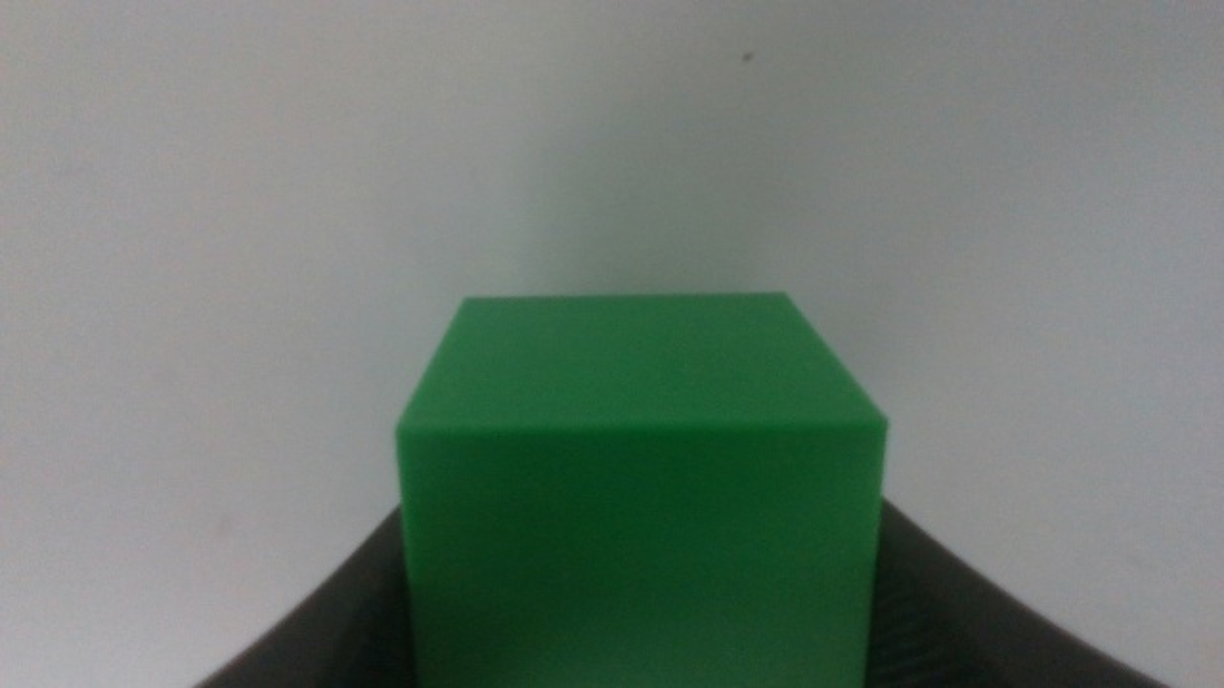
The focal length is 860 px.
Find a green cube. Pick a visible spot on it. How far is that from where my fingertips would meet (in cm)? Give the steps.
Where the fingertips would meet: at (648, 555), depth ≈ 11.9 cm
Green cube: at (641, 476), depth ≈ 9.5 cm
Forward = object depth − fingertip depth = 9.5 − 11.9 = -2.4 cm
Right of the fingertips ≈ -0.2 cm
Down from the fingertips ≈ -1.4 cm
Total distance = √(forward² + right² + down²) = √((-2.4)² + (-0.2)² + (-1.4)²) = 2.8 cm
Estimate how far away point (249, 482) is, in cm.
17.5
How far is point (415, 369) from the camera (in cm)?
16.9
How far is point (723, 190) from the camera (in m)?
0.16
